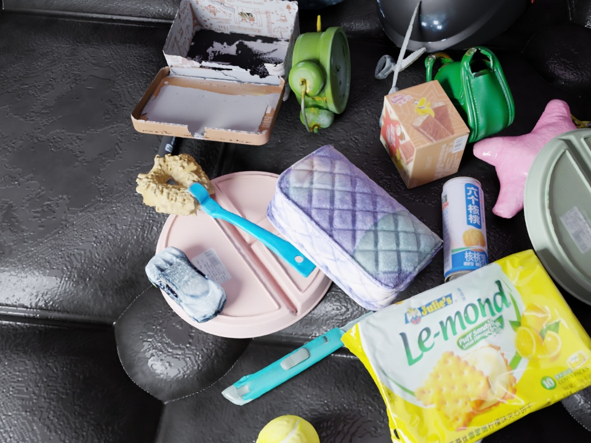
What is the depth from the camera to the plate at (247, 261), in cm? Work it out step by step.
Edges: (212, 179), (286, 328)
Physical span parallel to the image plane ~ 20.5 cm
Span in the image = sqrt((286 - 212)**2 + (328 - 179)**2) = 166 px
Focal length ~ 560 px
Depth = focal length * physical span / span in the image = 560 * 20.5 / 166 = 69.2 cm
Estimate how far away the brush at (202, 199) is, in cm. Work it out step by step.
Edges: (165, 155), (305, 277)
Physical span parallel to the image plane ~ 22.4 cm
Span in the image = sqrt((305 - 165)**2 + (277 - 155)**2) = 186 px
Depth = focal length * physical span / span in the image = 560 * 22.4 / 186 = 67.4 cm
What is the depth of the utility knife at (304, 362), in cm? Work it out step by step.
Edges: (223, 394), (372, 313)
Physical span parallel to the image plane ~ 19.3 cm
Span in the image = sqrt((372 - 223)**2 + (394 - 313)**2) = 170 px
Depth = focal length * physical span / span in the image = 560 * 19.3 / 170 = 63.6 cm
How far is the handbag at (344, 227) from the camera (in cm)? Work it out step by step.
Edges: (285, 169), (411, 282)
Physical span parallel to the image plane ~ 20.0 cm
Span in the image = sqrt((411 - 285)**2 + (282 - 169)**2) = 169 px
Depth = focal length * physical span / span in the image = 560 * 20.0 / 169 = 66.3 cm
